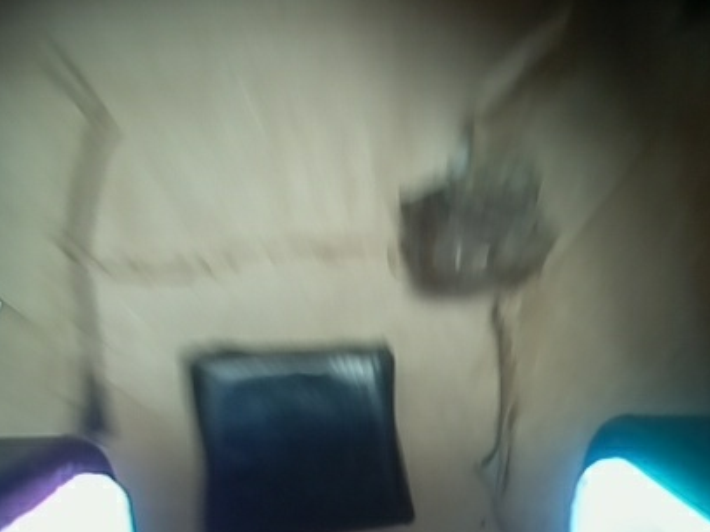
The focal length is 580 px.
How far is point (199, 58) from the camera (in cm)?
15.4
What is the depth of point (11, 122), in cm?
15.0
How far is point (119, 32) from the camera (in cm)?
15.3
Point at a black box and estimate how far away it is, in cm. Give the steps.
Location: (297, 443)
Edge pixels: (202, 451), (397, 431)
Apparent size = √((397 - 202)² + (451 - 431)²) = 196 px
True size ≈ 4.8 cm
Depth = focal length × true size / apparent size = 580 × 4.8 / 196 = 14.2 cm
